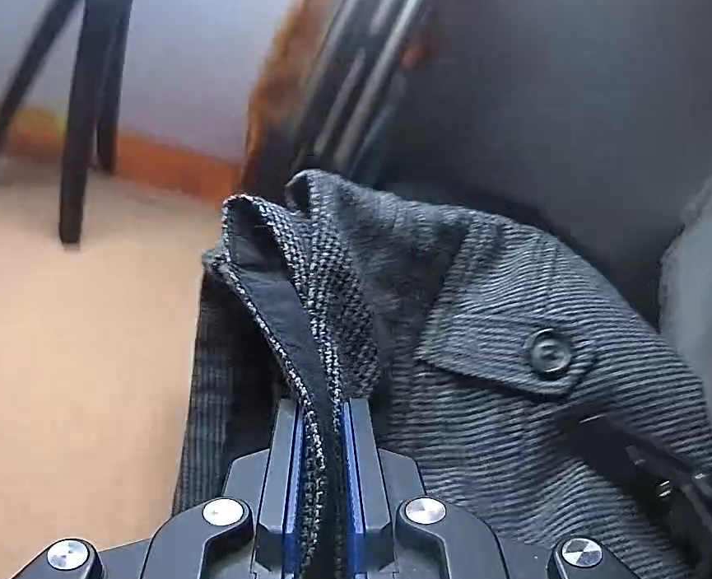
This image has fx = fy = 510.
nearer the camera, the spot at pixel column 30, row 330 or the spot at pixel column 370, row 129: the spot at pixel column 30, row 330
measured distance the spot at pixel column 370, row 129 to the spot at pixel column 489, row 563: 0.338 m
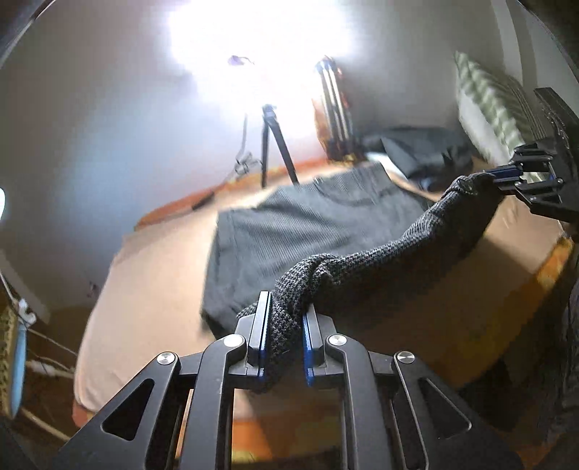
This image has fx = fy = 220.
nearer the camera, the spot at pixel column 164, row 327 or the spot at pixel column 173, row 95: the spot at pixel column 164, row 327
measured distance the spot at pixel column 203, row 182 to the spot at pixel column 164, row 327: 0.448 m
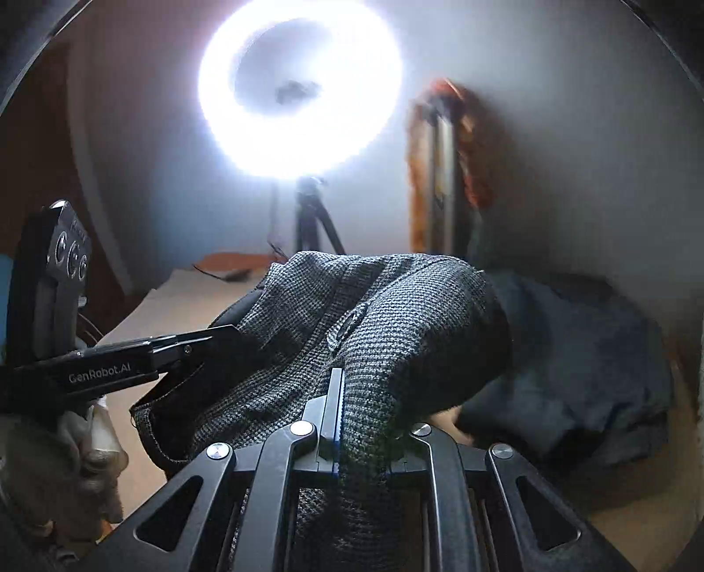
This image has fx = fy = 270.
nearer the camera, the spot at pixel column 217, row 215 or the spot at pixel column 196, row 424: the spot at pixel column 196, row 424
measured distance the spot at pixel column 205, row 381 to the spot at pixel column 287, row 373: 0.056 m
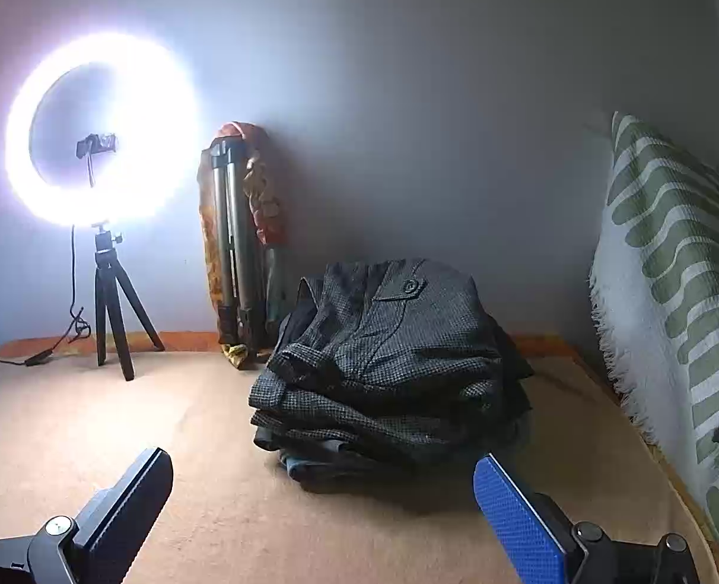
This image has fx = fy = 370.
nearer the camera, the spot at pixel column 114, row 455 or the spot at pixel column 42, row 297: the spot at pixel column 114, row 455
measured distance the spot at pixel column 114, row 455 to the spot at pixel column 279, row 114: 0.470 m
